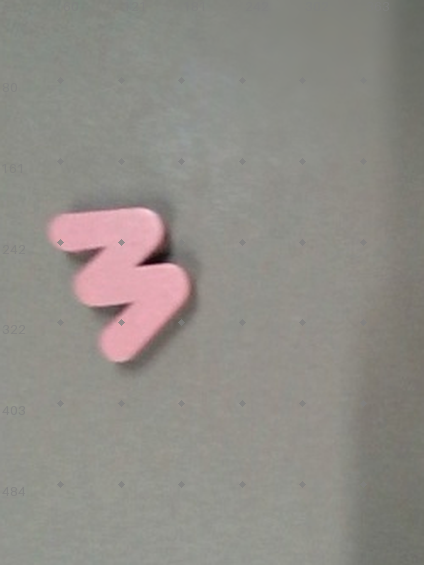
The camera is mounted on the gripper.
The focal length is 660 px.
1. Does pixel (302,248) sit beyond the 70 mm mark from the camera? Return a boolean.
true
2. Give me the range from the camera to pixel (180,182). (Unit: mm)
approximately 153 mm
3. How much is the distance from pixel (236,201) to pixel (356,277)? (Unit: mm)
approximately 32 mm
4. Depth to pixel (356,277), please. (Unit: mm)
approximately 145 mm
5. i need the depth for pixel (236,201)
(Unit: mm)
approximately 151 mm
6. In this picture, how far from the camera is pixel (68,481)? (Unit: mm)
approximately 151 mm
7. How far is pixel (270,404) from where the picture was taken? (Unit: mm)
approximately 146 mm
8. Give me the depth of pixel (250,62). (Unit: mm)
approximately 153 mm
